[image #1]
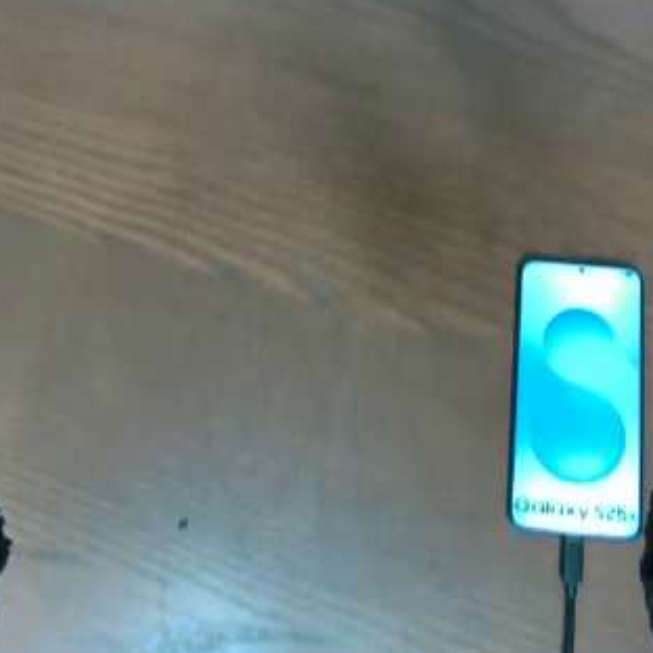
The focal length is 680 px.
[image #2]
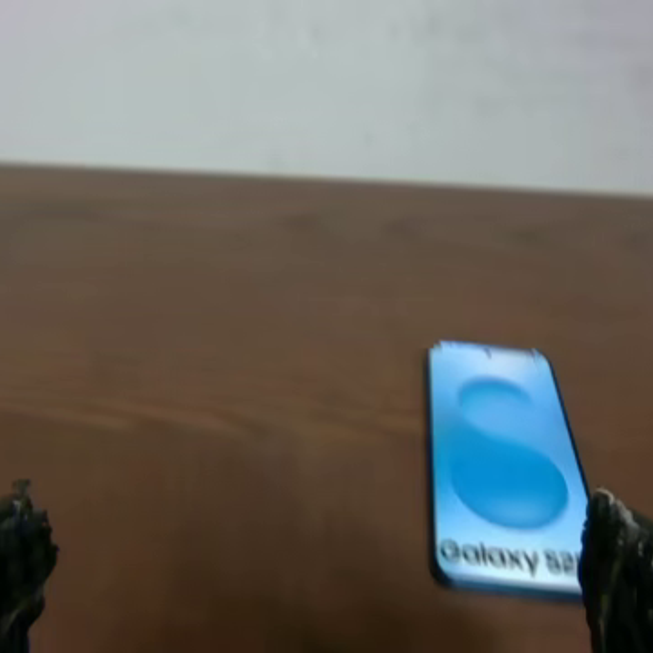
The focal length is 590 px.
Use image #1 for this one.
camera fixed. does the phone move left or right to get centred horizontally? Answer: left
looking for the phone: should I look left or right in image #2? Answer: right
